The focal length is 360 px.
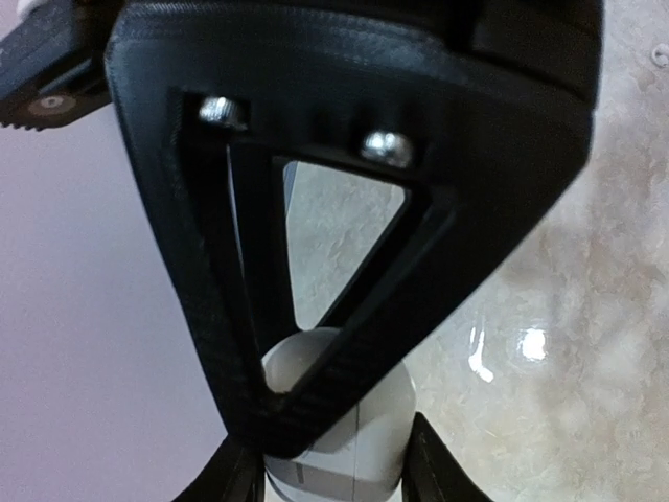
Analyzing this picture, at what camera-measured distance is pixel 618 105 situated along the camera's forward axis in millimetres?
264

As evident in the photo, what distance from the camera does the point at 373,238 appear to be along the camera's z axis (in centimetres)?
43.6

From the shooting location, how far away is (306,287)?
0.491m

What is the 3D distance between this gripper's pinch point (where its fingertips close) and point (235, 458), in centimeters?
3.5

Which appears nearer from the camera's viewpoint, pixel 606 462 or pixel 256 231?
pixel 256 231

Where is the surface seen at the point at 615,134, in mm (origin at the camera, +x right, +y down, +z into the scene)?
(282, -111, 264)

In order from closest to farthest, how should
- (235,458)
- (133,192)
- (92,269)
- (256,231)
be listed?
1. (235,458)
2. (256,231)
3. (92,269)
4. (133,192)

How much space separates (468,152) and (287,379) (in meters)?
0.060

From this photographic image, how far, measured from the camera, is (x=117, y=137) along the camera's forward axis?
1.288ft

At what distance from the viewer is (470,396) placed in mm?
308

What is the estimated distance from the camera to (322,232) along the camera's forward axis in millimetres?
496

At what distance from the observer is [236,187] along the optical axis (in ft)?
0.278

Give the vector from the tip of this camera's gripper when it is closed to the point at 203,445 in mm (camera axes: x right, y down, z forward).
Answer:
(-200, 257, 378)

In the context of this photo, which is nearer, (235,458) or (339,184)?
(235,458)

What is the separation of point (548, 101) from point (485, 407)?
0.336 metres

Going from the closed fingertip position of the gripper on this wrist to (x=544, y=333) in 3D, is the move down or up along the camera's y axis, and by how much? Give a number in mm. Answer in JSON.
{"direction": "down", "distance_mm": 27}

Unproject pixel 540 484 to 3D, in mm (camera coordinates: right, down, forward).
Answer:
(191, 217, 234)

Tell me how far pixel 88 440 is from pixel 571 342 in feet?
1.842

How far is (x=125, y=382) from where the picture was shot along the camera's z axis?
1.289 feet

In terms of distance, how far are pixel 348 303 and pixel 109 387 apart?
1.457 feet

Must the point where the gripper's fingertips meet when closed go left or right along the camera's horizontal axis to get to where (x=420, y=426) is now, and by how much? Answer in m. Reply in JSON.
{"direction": "right", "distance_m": 0.021}

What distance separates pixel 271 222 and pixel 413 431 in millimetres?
62

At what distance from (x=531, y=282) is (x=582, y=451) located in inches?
6.57

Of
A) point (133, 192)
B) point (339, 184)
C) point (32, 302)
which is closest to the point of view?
point (32, 302)

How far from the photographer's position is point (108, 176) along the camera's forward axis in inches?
15.23

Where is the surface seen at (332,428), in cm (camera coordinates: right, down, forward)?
(0.0, 3.8, 6.7)

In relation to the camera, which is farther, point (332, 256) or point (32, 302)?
point (332, 256)
